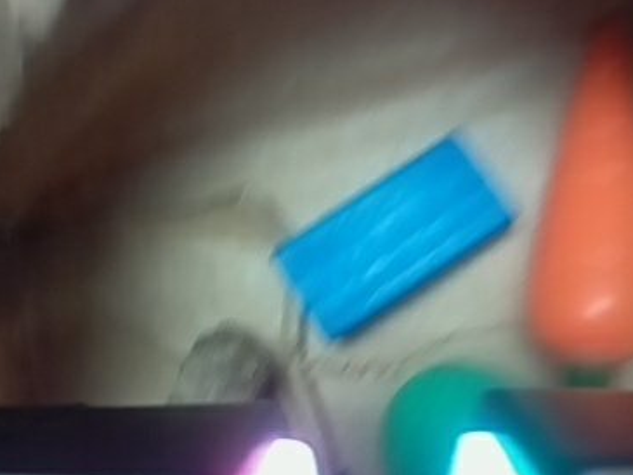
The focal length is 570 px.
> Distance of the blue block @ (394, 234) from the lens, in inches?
6.1 in
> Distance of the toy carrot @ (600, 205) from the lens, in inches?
5.4 in
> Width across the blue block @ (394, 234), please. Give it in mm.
31 mm
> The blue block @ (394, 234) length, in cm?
6.0 cm
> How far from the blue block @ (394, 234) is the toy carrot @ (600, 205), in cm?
5.2 cm
